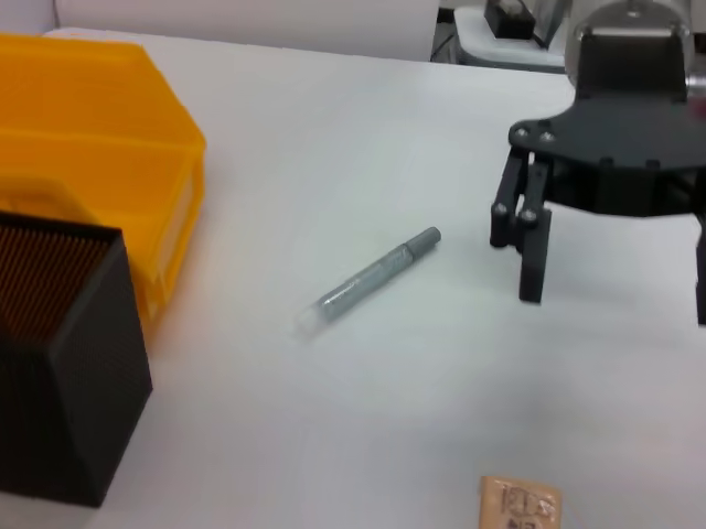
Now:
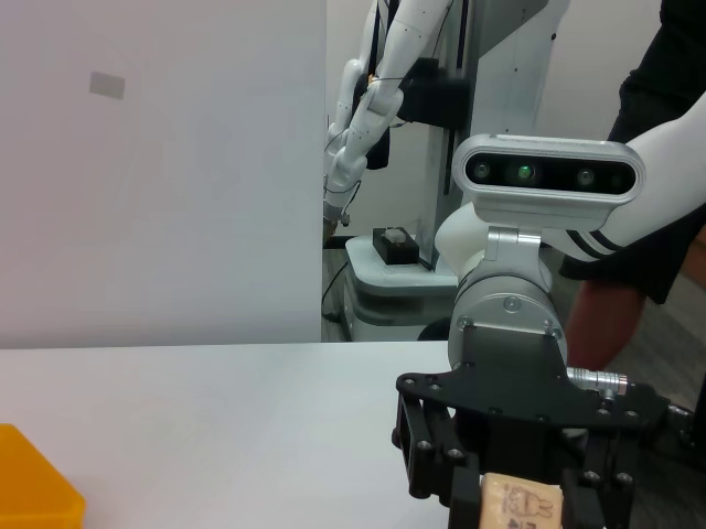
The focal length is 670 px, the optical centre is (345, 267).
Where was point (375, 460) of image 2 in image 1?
[476, 166]
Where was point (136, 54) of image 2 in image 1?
out of view
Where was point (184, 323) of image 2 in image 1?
[293, 28]
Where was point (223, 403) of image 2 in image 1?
[329, 103]
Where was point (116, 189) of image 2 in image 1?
out of view
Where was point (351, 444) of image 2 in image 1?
[453, 151]
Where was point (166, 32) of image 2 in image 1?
out of view
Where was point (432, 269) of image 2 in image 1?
[546, 47]
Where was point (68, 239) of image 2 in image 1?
out of view
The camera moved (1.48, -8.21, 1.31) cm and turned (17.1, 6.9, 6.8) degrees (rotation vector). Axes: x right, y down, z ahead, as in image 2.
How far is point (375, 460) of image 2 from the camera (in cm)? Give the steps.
In image 1: (476, 166)
Lens distortion: small
Corrected for the turn = (476, 166) rotated by (-17.1, -6.9, -6.8) degrees = (392, 357)
Parallax in y = 357 − 460 = -103 px
Pixels from centre = 357 − 267 = 90 px
Depth = (focal length × move down − pixels from centre × move ahead) ÷ parallax = (670 × (-8.21) − 90 × 1.31) ÷ (-103) = (-5500.7 − 117.9) ÷ (-103) = -5618.6 ÷ (-103) = 54.5 cm
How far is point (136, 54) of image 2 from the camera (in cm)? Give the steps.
In image 1: out of view, so can't triangulate
Depth by eye ≈ 62.2 cm
